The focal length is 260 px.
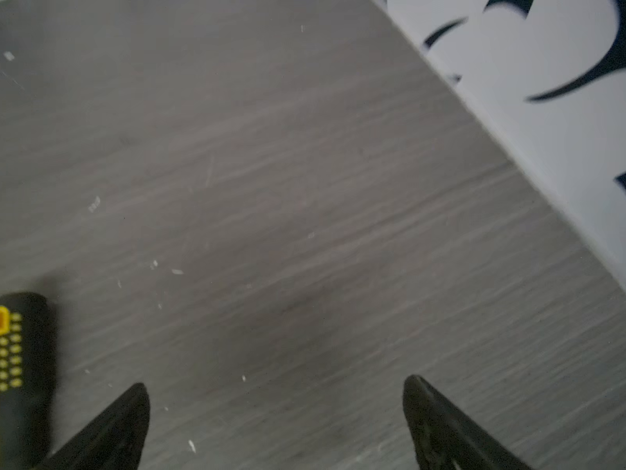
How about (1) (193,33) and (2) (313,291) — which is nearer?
(2) (313,291)

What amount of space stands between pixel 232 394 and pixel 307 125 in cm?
20.2

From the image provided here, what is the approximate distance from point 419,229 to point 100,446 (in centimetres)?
20.7

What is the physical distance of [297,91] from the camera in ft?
0.816

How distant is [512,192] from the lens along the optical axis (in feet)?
0.782

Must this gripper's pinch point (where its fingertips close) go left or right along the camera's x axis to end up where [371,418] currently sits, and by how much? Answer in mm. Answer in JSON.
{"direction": "right", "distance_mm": 45}

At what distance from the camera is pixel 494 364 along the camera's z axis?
0.181m

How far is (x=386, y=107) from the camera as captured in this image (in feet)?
0.843

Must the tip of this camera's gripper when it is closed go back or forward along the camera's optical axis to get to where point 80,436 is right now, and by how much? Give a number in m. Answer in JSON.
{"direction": "back", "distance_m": 0.034}

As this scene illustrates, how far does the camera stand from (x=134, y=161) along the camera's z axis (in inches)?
7.84

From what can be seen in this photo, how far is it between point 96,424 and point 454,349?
0.189 metres

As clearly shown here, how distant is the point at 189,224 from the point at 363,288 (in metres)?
0.132

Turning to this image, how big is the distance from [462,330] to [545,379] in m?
0.053

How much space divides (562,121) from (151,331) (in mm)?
372

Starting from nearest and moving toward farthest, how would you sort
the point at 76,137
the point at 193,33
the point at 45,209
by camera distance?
the point at 45,209
the point at 76,137
the point at 193,33

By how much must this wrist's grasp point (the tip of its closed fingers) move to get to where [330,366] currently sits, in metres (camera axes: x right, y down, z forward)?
(0.021, 0.025, 0.070)

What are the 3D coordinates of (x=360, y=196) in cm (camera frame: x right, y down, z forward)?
(3.7, -2.9, 21.5)

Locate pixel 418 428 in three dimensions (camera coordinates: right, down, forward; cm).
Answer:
(3.3, 5.9, 9.0)

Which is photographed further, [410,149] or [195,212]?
[410,149]

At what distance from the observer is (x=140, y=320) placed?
0.520 feet

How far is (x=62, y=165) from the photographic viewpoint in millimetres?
191

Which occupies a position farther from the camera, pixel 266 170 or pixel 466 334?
pixel 266 170

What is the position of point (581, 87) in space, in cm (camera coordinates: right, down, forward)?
(22.4, -11.6, 24.6)

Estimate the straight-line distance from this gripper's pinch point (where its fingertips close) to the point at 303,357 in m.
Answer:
0.072

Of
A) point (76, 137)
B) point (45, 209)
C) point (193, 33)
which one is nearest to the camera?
point (45, 209)

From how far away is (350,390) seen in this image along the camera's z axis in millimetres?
161

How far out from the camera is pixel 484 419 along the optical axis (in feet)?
0.551
